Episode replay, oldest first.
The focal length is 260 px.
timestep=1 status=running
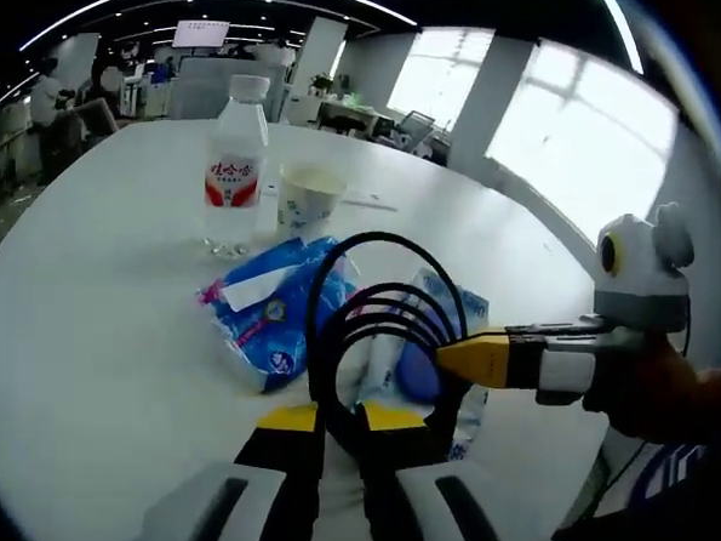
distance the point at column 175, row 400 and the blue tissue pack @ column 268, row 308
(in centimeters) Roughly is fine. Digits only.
11

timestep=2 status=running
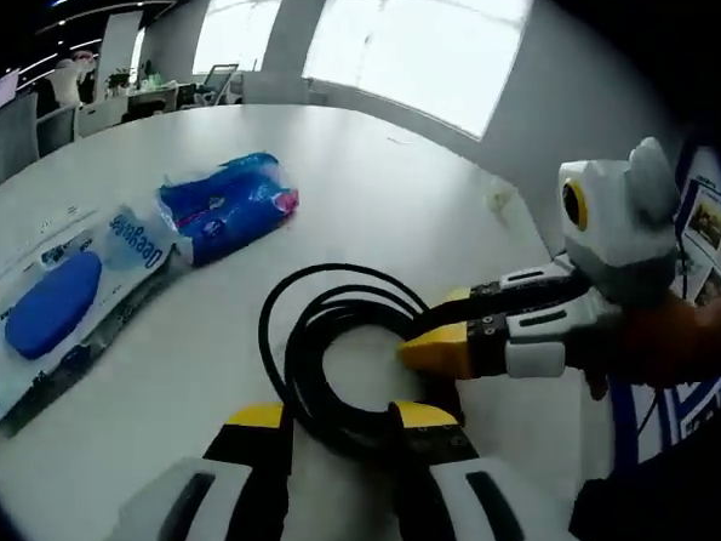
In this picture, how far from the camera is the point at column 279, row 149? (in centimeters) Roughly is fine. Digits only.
38

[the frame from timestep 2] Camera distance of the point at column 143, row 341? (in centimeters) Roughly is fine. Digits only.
11

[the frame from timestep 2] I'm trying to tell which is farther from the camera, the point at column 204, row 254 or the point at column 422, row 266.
point at column 422, row 266

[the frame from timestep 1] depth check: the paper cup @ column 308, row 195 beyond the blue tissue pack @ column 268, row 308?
yes

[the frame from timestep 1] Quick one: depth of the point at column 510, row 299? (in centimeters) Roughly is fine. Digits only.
35

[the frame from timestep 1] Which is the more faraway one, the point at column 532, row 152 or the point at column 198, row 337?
point at column 532, row 152

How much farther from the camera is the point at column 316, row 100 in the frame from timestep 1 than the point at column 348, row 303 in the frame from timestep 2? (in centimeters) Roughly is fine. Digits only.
241

